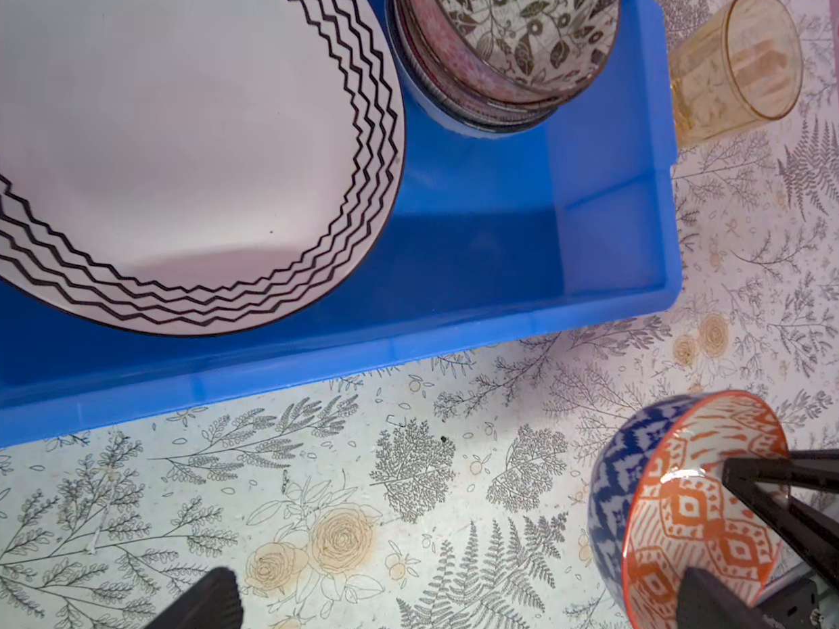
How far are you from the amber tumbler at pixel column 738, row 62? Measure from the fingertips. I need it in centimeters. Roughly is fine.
37
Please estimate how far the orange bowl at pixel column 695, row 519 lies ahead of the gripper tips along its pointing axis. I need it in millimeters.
124
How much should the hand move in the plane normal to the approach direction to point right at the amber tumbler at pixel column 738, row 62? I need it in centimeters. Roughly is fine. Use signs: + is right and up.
+19, +10
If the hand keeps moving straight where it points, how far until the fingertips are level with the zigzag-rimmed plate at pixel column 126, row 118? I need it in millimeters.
182
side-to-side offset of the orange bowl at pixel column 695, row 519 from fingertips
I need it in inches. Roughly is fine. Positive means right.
+5
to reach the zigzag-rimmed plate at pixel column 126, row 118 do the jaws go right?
no
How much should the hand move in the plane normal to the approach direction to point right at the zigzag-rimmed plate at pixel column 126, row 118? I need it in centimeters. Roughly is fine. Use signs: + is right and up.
-16, +8
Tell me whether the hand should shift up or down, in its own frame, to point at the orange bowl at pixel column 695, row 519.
down
